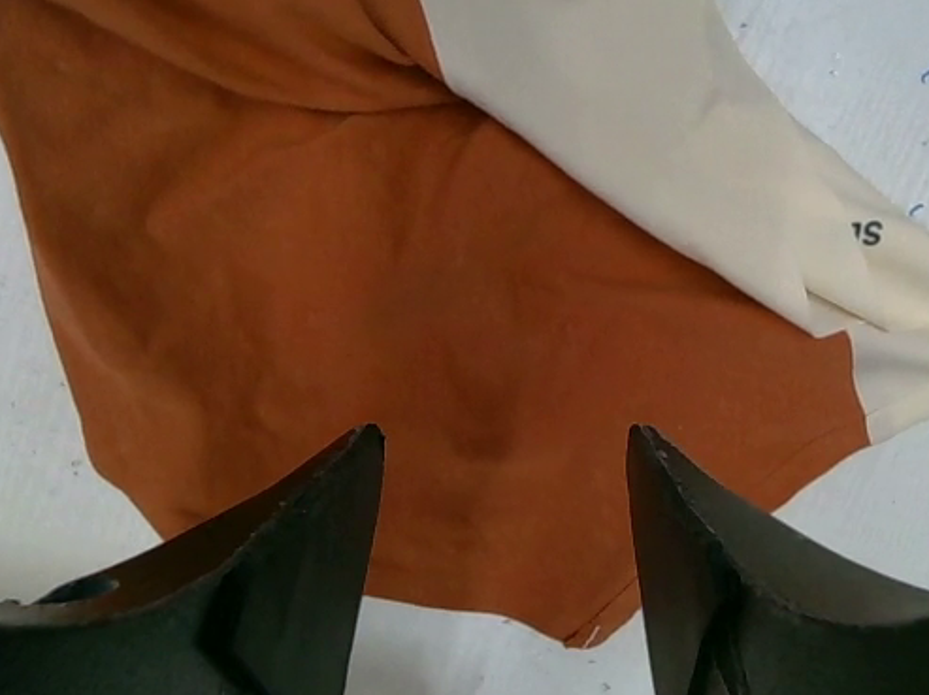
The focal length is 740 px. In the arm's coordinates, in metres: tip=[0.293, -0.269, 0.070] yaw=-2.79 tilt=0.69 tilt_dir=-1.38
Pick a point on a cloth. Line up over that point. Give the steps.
Cloth: pixel (404, 144)
Spot straight below the gripper: (488, 370)
Error right in the picture: about -0.022 m
Error up in the picture: about 0.060 m
Picture right, in the arm's axes = (cos(yaw), sin(yaw)) = (cos(-2.79), sin(-2.79)) = (-0.939, -0.344)
Picture up, in the arm's axes = (-sin(yaw), cos(yaw)) = (0.344, -0.939)
Move = error right * picture right + error up * picture up = -0.022 * (-0.939, -0.344) + 0.060 * (0.344, -0.939) = (0.041, -0.049) m
Target = tip + move = (0.293, -0.269) + (0.041, -0.049) = (0.334, -0.318) m
Length of the move = sqrt(0.041^2 + (-0.049)^2) = 0.064 m
Lined up already (within 0.02 m)? 0.064 >= 0.02, so no
